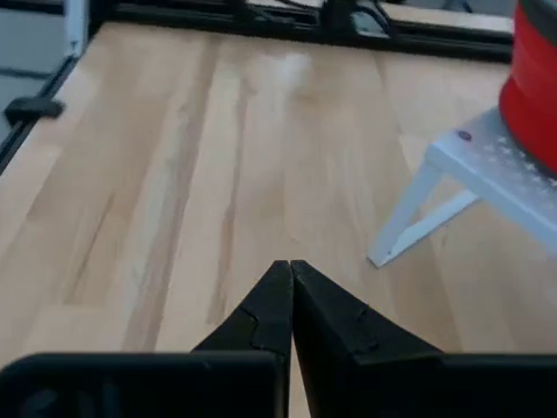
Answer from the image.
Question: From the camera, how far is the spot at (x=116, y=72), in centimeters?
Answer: 48.2 cm.

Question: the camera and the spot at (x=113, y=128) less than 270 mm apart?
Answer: No.

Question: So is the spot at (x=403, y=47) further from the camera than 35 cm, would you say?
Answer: Yes.

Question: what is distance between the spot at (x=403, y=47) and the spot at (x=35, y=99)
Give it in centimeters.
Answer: 53.3 cm.

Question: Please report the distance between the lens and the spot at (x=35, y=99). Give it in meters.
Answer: 0.413 m.

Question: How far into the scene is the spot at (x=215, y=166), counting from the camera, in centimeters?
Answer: 39.4 cm.

